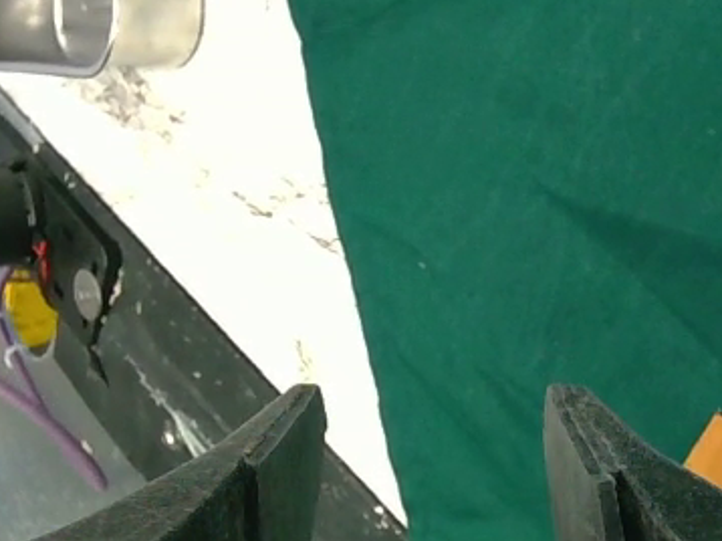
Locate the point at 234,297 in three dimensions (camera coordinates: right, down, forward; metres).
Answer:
(-0.059, 0.013, 0.389)

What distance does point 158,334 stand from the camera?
1.458 feet

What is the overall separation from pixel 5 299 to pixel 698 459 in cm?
48.9

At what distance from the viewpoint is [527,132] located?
25.1 centimetres

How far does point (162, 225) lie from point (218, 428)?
0.357 ft

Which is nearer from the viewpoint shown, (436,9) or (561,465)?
(561,465)

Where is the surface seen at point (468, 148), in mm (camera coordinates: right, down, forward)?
(37, -41, 269)

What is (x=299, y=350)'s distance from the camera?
35.8 cm

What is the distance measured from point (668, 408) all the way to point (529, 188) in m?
0.082

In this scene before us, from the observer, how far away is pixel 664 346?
0.223 m

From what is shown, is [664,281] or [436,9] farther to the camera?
[436,9]

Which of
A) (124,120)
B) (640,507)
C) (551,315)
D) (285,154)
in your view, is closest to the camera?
(640,507)

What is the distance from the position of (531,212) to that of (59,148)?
0.343 m

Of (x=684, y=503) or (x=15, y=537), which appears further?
(x=15, y=537)

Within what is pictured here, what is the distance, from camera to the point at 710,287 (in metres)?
0.211

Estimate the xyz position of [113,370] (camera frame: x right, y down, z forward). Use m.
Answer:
(-0.143, 0.059, 0.485)

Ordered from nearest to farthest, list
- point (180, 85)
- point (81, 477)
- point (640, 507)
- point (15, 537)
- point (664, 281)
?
point (640, 507), point (664, 281), point (180, 85), point (81, 477), point (15, 537)

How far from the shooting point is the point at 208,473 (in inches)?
3.95

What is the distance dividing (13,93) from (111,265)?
15.4cm

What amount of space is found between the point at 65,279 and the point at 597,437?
17.55 inches

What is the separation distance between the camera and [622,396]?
236mm

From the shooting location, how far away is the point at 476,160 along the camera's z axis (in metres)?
0.267

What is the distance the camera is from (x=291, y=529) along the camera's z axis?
0.116 m
